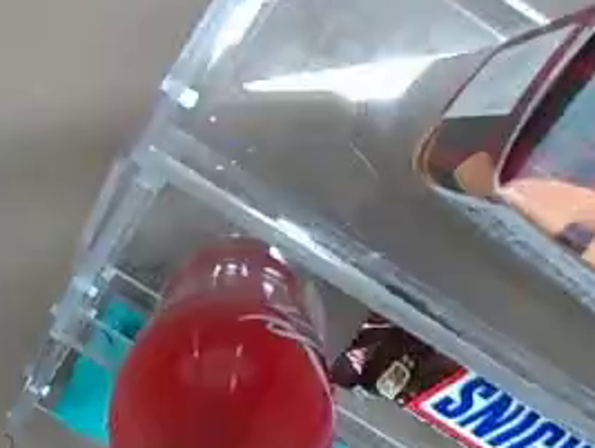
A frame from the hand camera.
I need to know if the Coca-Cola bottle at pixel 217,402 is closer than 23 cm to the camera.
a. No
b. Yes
b
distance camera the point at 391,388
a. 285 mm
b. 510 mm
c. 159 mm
a
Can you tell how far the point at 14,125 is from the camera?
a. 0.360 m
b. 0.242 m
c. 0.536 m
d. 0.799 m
a
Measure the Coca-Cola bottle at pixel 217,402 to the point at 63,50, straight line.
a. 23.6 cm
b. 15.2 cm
a
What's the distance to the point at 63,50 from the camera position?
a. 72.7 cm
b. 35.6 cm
b
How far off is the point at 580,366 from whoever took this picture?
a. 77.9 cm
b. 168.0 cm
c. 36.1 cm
c
